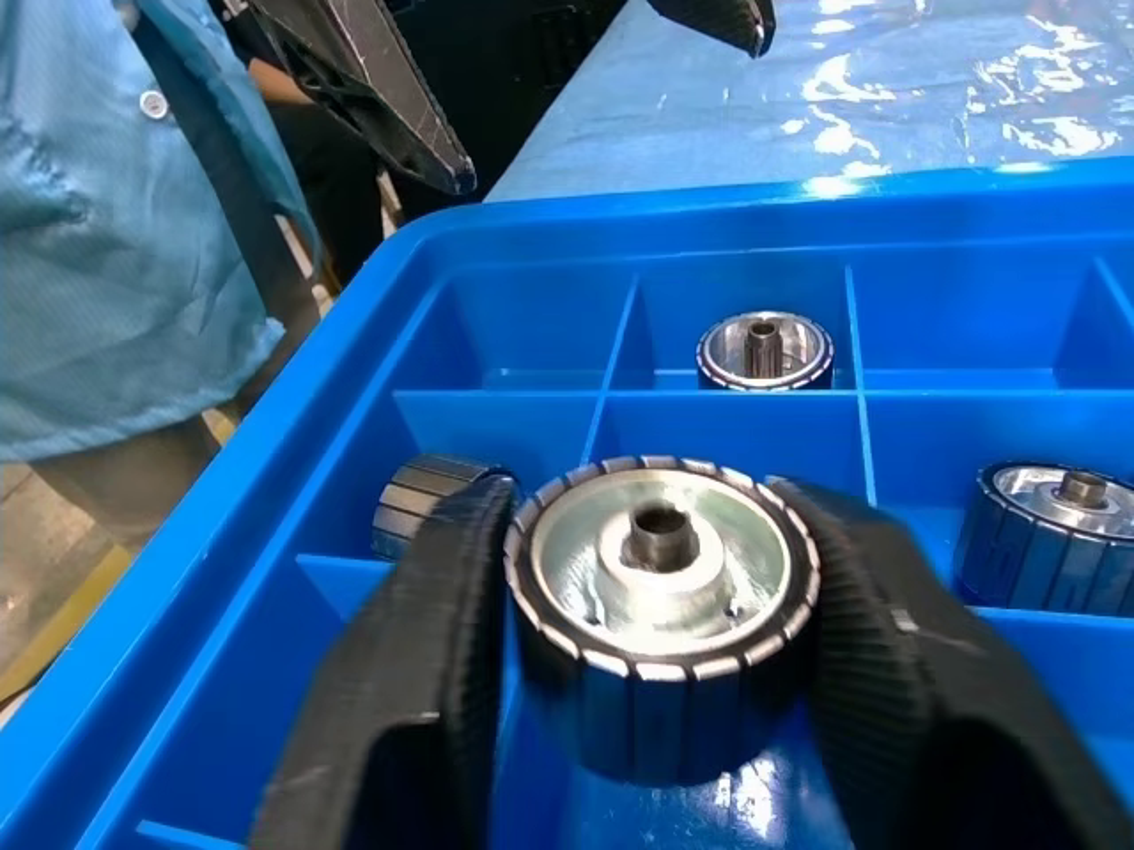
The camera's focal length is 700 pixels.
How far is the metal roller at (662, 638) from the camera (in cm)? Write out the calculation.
Physical size ≈ 3.8 cm
Opposite edges: (662, 457), (662, 783)
Apparent size = 783 - 457 = 326 px
Distance from the camera = focal length × physical size / apparent size = 700 × 3.8 / 326 = 8.2 cm
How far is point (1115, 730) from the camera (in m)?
0.12
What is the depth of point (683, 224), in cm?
17.4
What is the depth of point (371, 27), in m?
0.10
